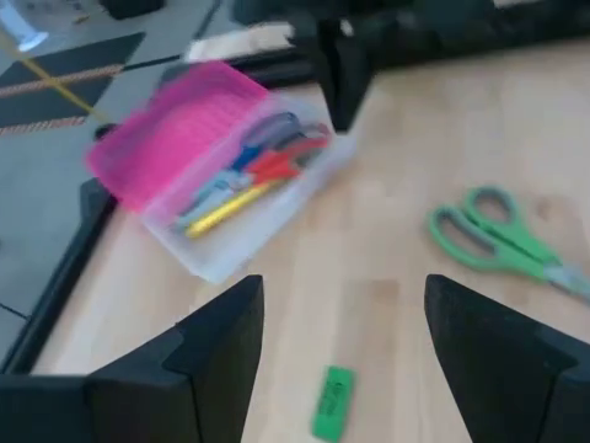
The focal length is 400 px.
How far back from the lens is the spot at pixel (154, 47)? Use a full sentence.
The range from the camera to the spot at pixel (154, 47) is 2.863 m.
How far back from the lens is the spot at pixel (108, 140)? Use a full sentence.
The range from the camera to the spot at pixel (108, 140) is 0.500 m.
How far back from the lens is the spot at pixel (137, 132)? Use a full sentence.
The range from the camera to the spot at pixel (137, 132) is 0.515 m.
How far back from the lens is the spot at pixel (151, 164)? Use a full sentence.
The range from the camera to the spot at pixel (151, 164) is 0.495 m.
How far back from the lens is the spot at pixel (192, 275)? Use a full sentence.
The range from the camera to the spot at pixel (192, 275) is 0.397 m.
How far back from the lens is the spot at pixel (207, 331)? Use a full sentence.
The range from the camera to the spot at pixel (207, 331) is 0.073 m.
